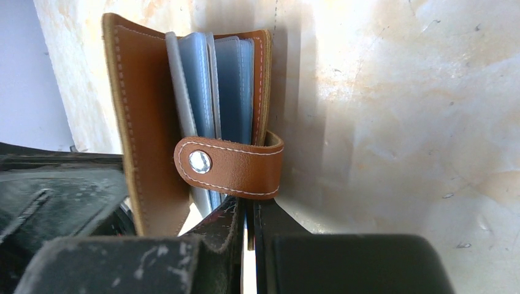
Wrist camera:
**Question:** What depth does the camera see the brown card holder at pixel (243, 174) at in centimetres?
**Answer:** About 9.6 centimeters

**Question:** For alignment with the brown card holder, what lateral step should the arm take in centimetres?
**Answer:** Left: 0.2 centimeters

